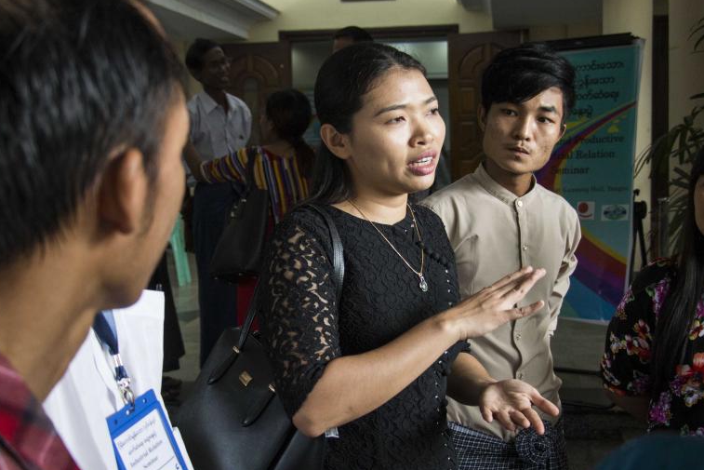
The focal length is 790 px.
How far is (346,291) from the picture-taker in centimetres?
141

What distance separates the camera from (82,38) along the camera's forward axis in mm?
584

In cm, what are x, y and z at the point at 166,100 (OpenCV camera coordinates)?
(-15, -11, 64)

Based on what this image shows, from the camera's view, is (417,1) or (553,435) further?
(417,1)

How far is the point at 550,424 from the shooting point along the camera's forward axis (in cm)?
195

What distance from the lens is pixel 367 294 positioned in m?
1.41

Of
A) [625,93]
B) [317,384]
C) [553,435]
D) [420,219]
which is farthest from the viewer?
[625,93]

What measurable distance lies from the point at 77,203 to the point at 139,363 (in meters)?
0.50

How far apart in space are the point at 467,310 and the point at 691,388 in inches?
28.4

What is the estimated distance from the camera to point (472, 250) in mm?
2037

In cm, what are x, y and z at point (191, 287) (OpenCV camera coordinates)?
(-175, 57, 859)

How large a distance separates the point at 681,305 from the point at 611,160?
2456 mm

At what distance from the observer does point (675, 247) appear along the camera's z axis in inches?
142

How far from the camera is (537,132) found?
2105 mm

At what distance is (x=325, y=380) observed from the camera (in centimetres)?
126

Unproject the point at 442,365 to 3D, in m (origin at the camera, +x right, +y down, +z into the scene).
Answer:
(0.17, 0.25, 1.50)

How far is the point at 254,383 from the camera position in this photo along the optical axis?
1486mm

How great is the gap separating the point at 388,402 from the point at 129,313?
1.80 ft

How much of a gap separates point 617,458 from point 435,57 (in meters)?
13.8

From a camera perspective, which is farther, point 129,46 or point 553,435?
point 553,435

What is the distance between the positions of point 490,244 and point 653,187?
4.38 meters

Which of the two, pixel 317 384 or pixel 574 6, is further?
pixel 574 6

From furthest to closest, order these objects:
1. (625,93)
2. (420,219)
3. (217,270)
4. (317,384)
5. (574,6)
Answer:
1. (574,6)
2. (625,93)
3. (217,270)
4. (420,219)
5. (317,384)
